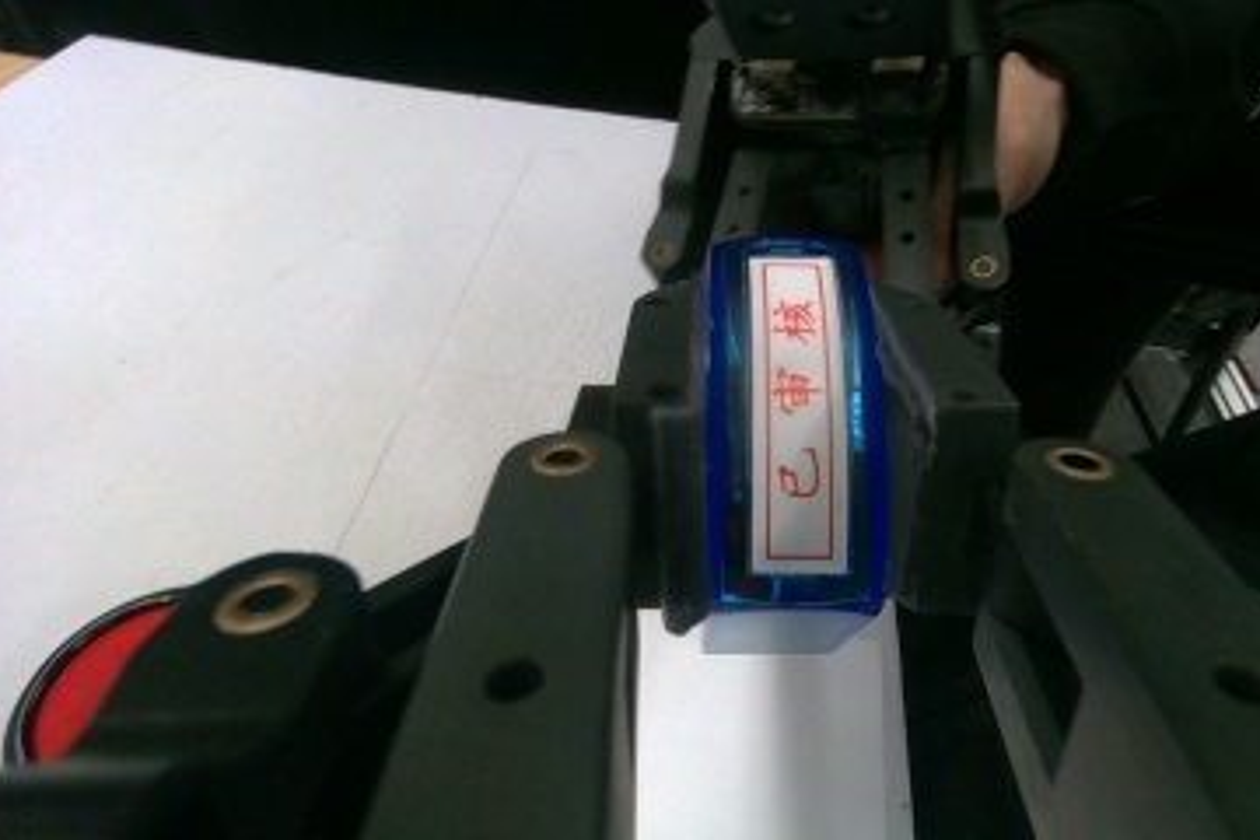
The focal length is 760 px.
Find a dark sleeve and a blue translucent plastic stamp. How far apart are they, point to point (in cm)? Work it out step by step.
Dark sleeve: pixel (1139, 47), depth ~ 25.1 cm
Blue translucent plastic stamp: pixel (796, 453), depth ~ 9.3 cm
Gap in the image plane ~ 18.1 cm
Depth gap = 25.1 - 9.3 = 15.8 cm
Total distance = sqrt(gap in the image plane**2 + depth gap**2) = sqrt(18.1**2 + 15.8**2) = 24.0 cm
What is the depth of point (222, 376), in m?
0.311
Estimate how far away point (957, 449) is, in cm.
8.3
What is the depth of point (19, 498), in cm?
26.5
